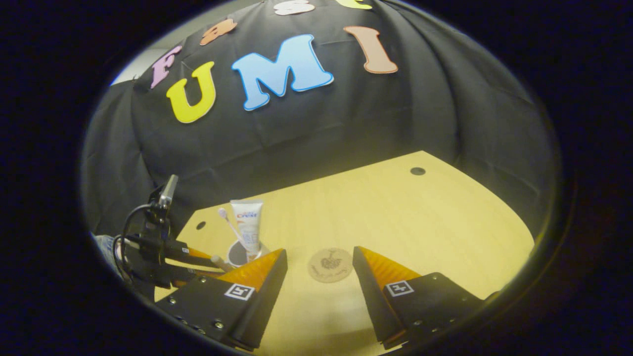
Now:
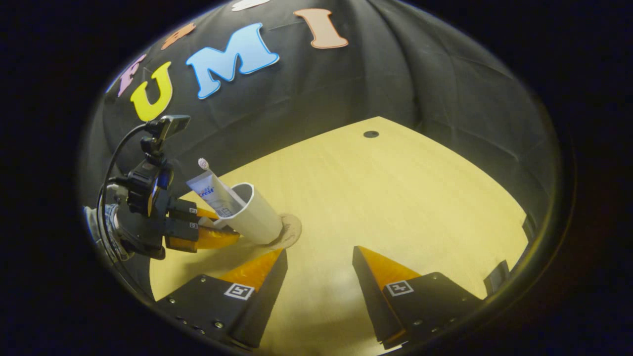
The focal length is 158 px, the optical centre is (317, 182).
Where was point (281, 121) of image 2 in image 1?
[330, 147]
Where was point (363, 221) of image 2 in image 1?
[412, 261]
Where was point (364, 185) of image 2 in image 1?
[414, 225]
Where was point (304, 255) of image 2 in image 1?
[354, 291]
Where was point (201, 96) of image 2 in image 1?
[247, 107]
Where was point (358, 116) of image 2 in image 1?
[403, 149]
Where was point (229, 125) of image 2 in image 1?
[274, 143]
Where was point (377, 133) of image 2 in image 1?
[423, 171]
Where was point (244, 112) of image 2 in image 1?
[292, 133]
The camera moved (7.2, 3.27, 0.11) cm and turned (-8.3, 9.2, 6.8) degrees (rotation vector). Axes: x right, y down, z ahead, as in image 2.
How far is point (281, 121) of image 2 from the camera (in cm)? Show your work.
In image 1: (330, 147)
Lens distortion: too large to triangulate
Depth ≈ 56.7 cm
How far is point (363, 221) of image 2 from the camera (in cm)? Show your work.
In image 1: (412, 261)
Lens distortion: too large to triangulate
Depth ≈ 26.5 cm
